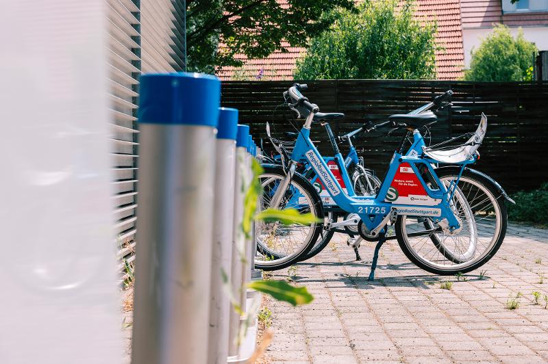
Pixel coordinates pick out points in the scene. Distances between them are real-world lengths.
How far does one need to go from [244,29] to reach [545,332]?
27.8 ft

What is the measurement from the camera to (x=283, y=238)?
542 cm

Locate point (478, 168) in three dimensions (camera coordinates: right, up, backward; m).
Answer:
(3.39, 0.22, -10.89)

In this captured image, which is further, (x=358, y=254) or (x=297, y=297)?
(x=358, y=254)

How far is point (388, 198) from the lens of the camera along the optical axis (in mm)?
5137

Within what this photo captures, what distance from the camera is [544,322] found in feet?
12.3

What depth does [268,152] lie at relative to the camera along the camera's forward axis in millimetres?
10328

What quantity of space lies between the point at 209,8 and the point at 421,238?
22.1 feet

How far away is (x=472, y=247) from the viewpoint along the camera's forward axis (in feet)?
16.9

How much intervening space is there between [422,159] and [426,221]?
56 cm

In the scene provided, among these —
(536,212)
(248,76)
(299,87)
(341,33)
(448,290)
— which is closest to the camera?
(448,290)

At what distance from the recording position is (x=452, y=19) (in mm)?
24609

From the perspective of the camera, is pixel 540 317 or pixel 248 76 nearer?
pixel 540 317

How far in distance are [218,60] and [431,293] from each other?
792cm

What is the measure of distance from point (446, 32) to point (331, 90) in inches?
607

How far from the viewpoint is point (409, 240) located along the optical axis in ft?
16.8

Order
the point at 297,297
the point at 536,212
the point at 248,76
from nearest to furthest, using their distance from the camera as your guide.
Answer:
1. the point at 297,297
2. the point at 536,212
3. the point at 248,76

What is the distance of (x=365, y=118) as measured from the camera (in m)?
10.6

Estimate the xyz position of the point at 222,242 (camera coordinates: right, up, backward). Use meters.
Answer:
(-0.13, -0.15, -1.61)

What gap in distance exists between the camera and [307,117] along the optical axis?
17.1 ft

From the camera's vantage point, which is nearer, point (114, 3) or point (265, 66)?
point (114, 3)

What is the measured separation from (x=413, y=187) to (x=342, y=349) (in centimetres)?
216

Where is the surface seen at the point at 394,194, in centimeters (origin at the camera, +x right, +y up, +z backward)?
(94, -10, -511)
